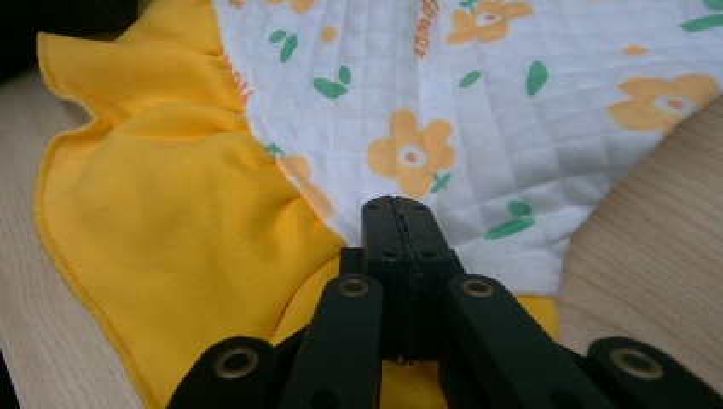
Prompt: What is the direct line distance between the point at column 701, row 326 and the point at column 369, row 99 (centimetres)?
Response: 11.1cm

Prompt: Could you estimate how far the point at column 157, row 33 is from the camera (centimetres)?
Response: 15.7cm

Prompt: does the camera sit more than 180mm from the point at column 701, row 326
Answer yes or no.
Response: No

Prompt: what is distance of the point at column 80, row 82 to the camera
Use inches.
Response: 5.6in

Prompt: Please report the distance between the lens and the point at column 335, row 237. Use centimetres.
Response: 9.6cm

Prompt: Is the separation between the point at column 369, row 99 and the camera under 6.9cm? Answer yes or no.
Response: No

